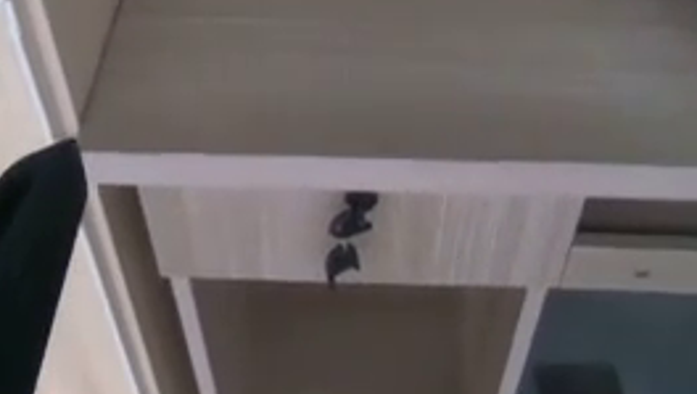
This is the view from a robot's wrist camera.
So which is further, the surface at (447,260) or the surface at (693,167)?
the surface at (447,260)
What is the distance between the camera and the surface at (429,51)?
approx. 58.5 cm
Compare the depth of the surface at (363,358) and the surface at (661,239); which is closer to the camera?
the surface at (661,239)
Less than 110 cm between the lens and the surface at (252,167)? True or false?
true
